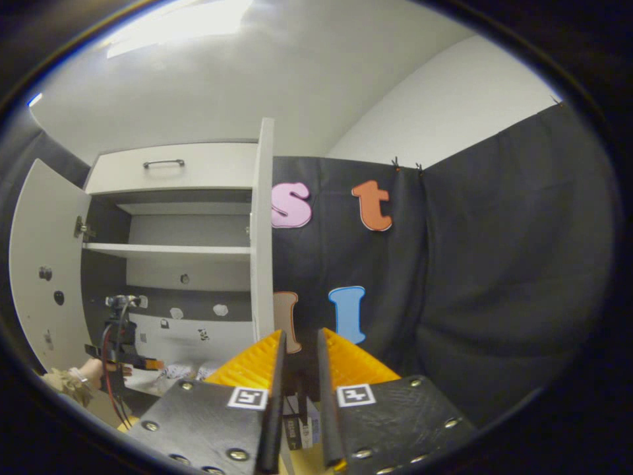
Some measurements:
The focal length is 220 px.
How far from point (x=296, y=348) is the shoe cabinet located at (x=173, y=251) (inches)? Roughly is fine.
23 in

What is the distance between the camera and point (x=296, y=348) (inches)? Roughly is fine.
27 in

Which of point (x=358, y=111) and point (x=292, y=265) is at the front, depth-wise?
point (x=292, y=265)

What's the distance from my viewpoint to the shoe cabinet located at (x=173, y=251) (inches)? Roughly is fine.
15 in

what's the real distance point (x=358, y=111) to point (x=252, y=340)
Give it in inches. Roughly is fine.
87 in

